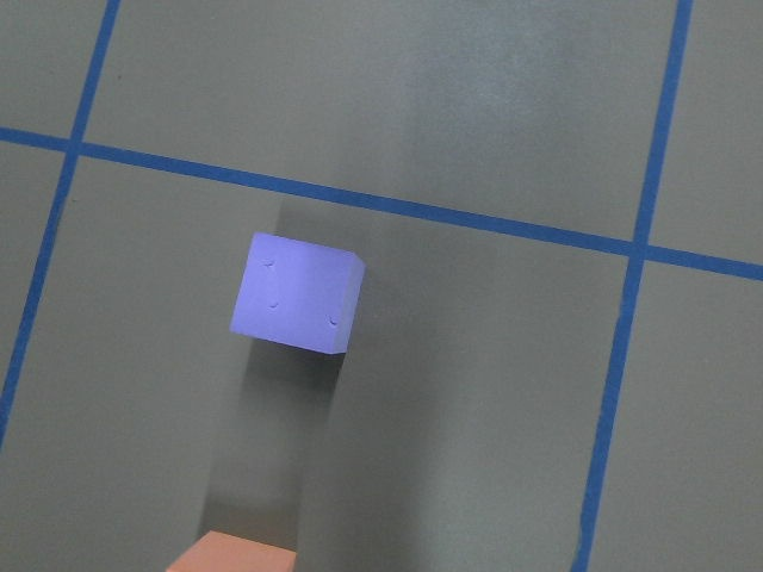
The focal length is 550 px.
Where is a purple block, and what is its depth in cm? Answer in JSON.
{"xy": [301, 286], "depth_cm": 31.6}
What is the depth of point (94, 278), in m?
0.391
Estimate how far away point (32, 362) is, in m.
0.389
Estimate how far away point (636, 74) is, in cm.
37.2
